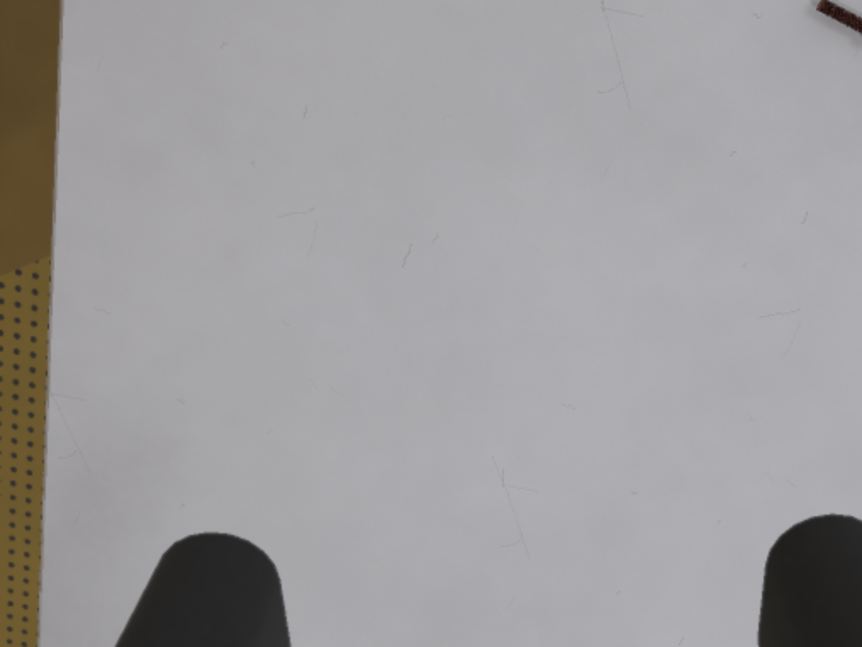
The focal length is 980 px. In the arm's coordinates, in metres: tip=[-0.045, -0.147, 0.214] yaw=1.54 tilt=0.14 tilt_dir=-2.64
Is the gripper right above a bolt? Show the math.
Bolt: at (852, 21)
Going straight down, the gripper lands at: (567, 210)
Gap right in the image ~ 0.082 m
Gap up in the image ~ 0.056 m
Image right, in the arm's axes = (cos(yaw), sin(yaw)) = (cos(1.54), sin(1.54)) = (0.031, 1.000)
Image up, in the arm's axes = (-sin(yaw), cos(yaw)) = (-1.000, 0.031)
Move = gap right * image right + gap up * image up = 0.082 * (0.031, 1.000) + 0.056 * (-1.000, 0.031) = (-0.053, 0.084) m
Goal = tip + move = (-0.045, -0.147) + (-0.053, 0.084) = (-0.098, -0.063) m
Length of the move = sqrt((-0.053)**2 + 0.084**2) = 0.099 m
Lined up (within 0.02 m)? 0.099 >= 0.02, so no
